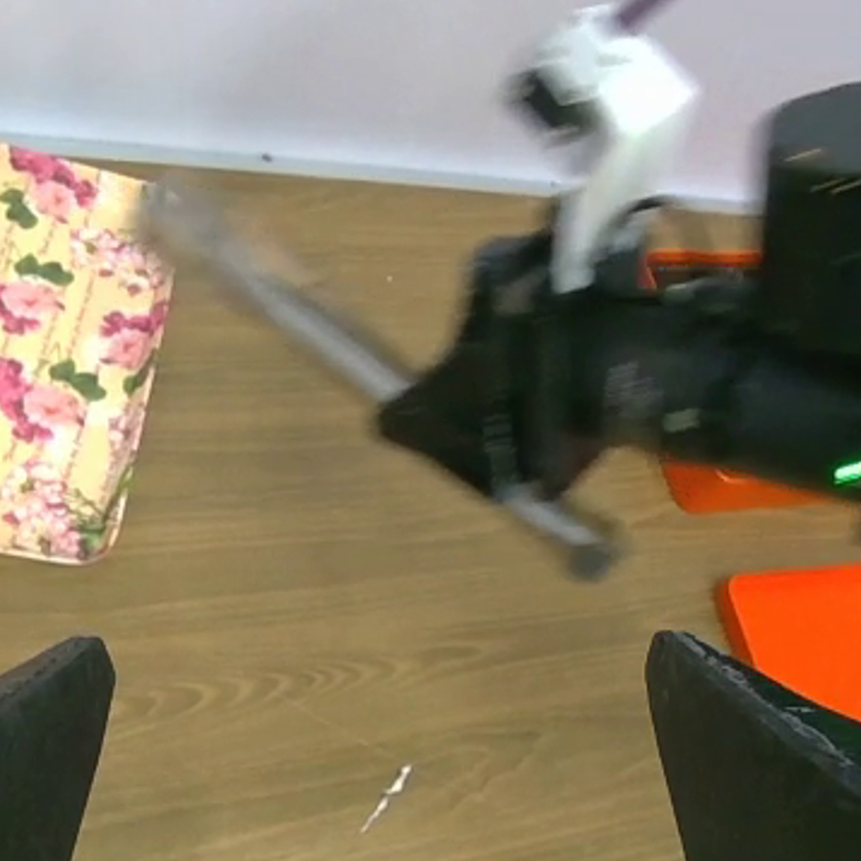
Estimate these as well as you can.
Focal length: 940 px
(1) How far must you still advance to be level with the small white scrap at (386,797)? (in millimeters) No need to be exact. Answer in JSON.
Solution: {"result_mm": 144}
